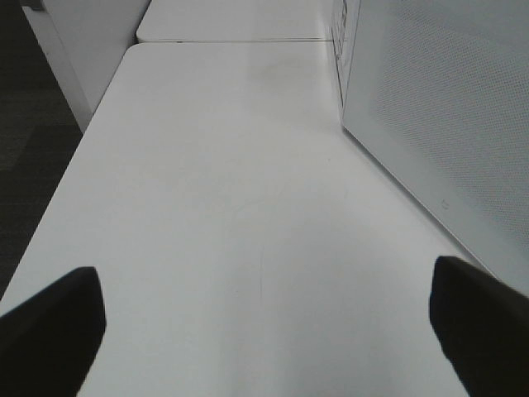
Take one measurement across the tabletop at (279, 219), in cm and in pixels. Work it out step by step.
True span ~ 42.1 cm
Edges: (43, 219), (428, 219)
Span in pixels = 428 - 43 = 385 px
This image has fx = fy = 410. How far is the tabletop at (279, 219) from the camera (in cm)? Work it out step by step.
Distance = focal length * true span / span in pixels = 410 * 42.1 / 385 = 44.8 cm
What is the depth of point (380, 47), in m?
0.42
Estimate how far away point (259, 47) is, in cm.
69.6
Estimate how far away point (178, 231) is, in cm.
43.8
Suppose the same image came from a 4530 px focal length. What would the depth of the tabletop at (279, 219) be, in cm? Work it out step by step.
Distance = focal length * true span / span in pixels = 4530 * 42.1 / 385 = 495.4 cm
